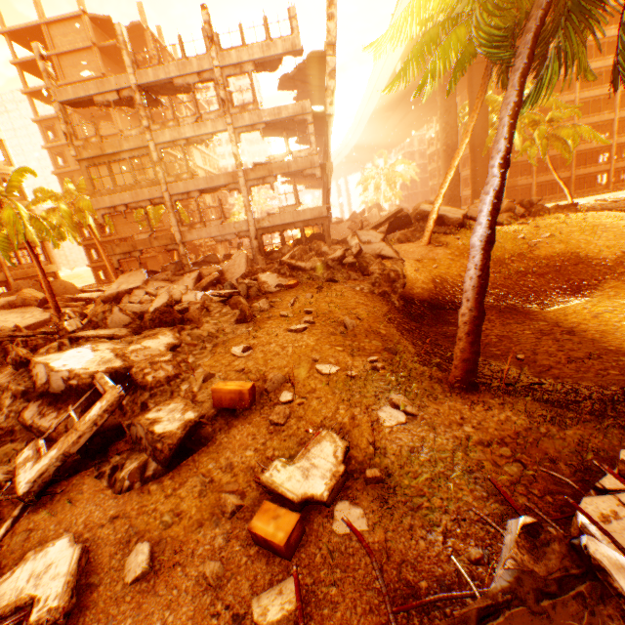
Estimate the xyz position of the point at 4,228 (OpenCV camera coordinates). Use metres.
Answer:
(-16.91, -4.64, 17.16)

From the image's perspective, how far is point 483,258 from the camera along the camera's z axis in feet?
19.4

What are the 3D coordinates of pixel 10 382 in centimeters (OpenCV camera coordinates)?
(-725, 167, 749)

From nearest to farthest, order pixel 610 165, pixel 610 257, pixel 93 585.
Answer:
pixel 93 585, pixel 610 257, pixel 610 165

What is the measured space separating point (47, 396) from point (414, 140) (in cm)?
8433

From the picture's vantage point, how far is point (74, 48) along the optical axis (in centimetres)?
3703

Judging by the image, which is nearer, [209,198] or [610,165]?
[610,165]

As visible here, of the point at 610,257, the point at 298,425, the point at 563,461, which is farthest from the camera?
the point at 610,257

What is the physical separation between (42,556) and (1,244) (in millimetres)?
18250

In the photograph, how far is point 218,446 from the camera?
5.10 m

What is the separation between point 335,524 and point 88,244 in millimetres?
52684

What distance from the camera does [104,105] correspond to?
20.5 meters

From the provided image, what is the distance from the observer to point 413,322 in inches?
472

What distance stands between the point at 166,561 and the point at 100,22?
185 feet

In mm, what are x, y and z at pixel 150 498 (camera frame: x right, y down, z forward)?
(-2293, 2639, 4434)

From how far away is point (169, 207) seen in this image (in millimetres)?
20297

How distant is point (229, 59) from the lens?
59.1ft

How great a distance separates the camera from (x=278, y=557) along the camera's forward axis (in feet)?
11.0

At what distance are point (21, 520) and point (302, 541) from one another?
4.33 meters

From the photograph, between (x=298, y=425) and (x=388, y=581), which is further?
(x=298, y=425)

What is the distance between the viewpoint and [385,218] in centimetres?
2019

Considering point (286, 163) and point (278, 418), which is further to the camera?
point (286, 163)

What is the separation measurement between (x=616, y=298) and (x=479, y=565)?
15230mm
